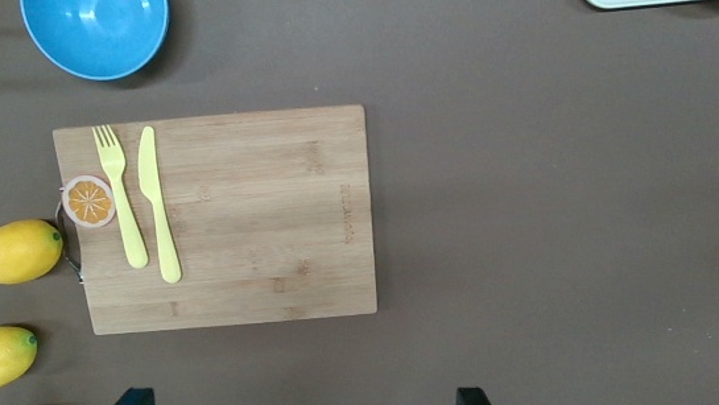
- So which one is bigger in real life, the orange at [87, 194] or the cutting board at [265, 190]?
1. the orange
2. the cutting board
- 2. the cutting board
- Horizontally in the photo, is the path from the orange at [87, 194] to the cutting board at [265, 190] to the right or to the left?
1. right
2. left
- 1. right
